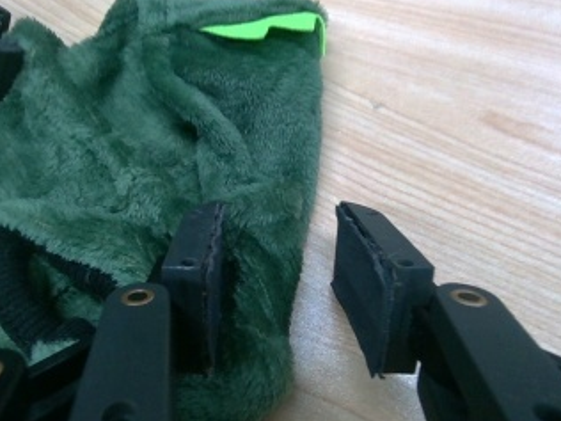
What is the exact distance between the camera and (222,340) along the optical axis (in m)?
0.081

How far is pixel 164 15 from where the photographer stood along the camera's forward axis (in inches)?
5.09

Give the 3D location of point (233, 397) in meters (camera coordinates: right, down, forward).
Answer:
(-0.010, 0.038, 0.078)

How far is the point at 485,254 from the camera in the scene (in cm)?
11.7

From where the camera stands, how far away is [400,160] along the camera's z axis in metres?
0.131

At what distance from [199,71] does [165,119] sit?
1.9 cm

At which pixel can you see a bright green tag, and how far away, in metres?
(263,25), 0.119 metres

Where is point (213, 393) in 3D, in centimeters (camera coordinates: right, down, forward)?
(-1.3, 3.7, 7.6)

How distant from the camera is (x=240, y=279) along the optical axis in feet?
0.282

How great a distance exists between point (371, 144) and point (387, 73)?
1.28 inches

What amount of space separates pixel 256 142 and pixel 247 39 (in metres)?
0.035

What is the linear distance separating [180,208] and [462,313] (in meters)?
0.066

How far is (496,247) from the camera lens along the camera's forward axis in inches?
4.63

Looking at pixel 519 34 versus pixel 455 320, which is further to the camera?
pixel 519 34

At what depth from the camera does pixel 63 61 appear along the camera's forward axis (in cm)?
12.6

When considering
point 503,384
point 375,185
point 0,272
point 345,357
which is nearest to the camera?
point 503,384

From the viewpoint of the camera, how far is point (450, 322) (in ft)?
0.206

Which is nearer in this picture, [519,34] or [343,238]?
[343,238]
